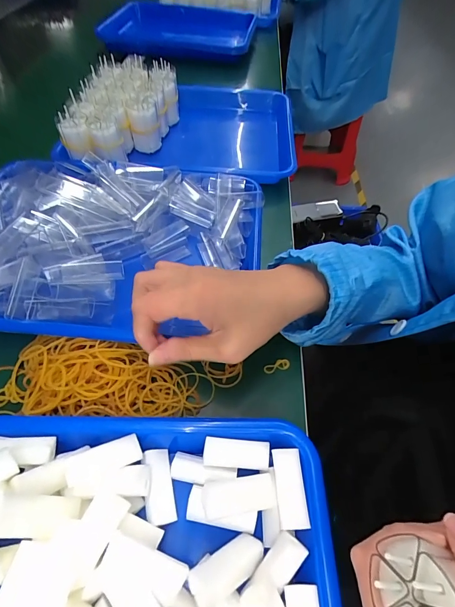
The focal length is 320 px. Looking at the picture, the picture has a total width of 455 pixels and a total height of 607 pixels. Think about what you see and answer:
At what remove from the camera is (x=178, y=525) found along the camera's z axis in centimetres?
21.0

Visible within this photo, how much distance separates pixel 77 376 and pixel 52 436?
4.5 cm

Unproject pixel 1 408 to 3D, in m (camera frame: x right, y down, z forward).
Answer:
(-0.185, 0.086, 0.265)

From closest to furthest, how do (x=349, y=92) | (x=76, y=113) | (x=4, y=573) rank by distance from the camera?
(x=4, y=573)
(x=76, y=113)
(x=349, y=92)

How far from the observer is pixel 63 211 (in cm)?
34.2

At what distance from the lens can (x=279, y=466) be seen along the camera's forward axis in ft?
0.718

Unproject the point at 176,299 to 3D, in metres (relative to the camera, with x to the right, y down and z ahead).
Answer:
(-0.034, -0.003, 0.219)

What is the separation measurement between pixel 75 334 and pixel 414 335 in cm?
29.5

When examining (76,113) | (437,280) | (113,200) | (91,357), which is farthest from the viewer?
(76,113)

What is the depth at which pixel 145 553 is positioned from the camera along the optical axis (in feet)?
0.610

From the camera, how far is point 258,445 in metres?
0.230

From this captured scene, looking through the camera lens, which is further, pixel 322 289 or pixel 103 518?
pixel 322 289

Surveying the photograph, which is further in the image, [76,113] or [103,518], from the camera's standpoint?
[76,113]

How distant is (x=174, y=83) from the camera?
48.9cm

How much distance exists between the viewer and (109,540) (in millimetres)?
190

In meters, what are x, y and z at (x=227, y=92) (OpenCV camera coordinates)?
(0.000, -0.352, 0.539)

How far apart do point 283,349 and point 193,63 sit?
2.308 ft

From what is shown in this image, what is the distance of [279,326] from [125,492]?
0.488 ft

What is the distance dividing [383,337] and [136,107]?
1.362 ft

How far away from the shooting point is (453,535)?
159 millimetres

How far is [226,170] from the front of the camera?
0.417m

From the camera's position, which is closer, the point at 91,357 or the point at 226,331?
the point at 226,331

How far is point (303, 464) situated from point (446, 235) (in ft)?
0.747
